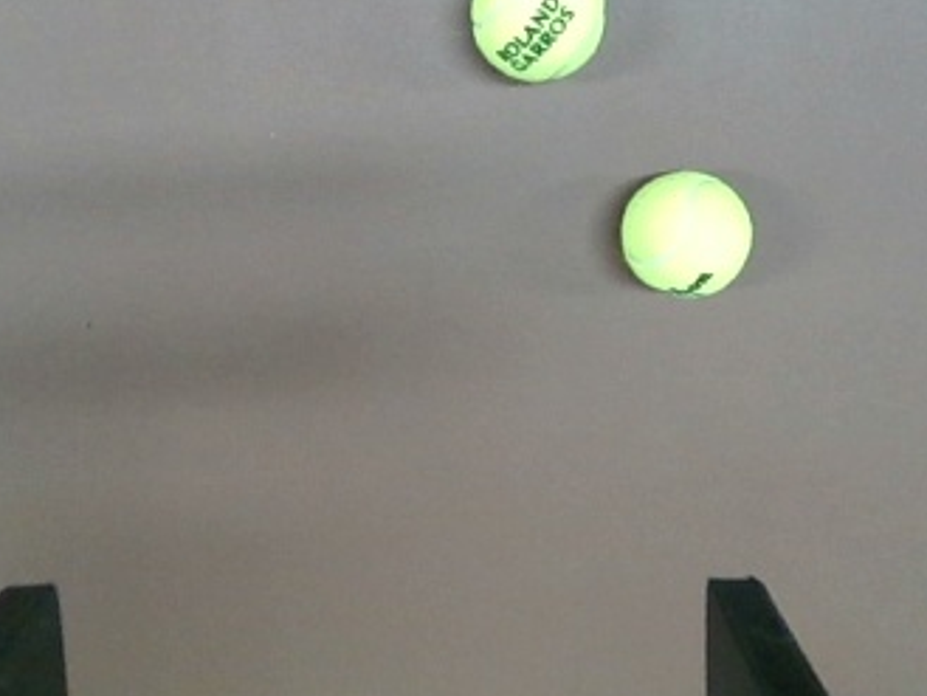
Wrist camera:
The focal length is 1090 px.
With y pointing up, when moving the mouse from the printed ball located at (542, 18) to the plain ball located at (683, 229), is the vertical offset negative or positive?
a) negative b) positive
a
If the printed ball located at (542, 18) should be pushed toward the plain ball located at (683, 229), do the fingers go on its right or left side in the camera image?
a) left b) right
a
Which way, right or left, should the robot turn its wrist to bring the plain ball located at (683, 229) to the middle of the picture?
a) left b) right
b
